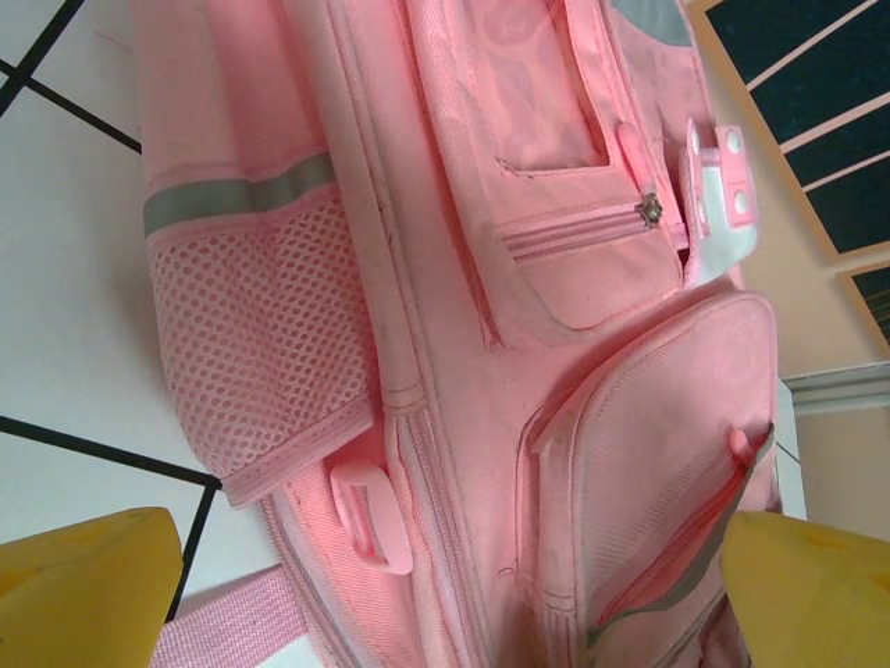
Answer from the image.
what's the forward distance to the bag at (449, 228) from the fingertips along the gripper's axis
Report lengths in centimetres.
Ignoring sideways offset, the bag at (449, 228) is ahead of the fingertips along the gripper's pointing direction by 8.6 centimetres.

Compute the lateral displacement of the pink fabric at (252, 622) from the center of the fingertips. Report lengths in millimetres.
The left-right offset of the pink fabric at (252, 622) with respect to the end effector is 65 millimetres to the left.

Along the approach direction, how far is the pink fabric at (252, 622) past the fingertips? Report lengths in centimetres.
The fingertips would come level with the pink fabric at (252, 622) after a forward move of 5.1 centimetres.

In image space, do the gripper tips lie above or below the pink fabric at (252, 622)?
In the frame, the gripper tips are above the pink fabric at (252, 622).

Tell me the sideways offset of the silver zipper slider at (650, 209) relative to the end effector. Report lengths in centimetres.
The horizontal offset in the image from the tool tip to the silver zipper slider at (650, 209) is 8.3 centimetres to the right.

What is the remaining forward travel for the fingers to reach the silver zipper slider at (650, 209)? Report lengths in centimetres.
The silver zipper slider at (650, 209) lies ahead of the gripper tips, along the gripper axis, by 15.6 centimetres.

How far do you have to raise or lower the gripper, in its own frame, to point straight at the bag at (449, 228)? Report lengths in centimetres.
In the end effector's frame, the vertical correction needed to align with the bag at (449, 228) is 3.0 centimetres up.

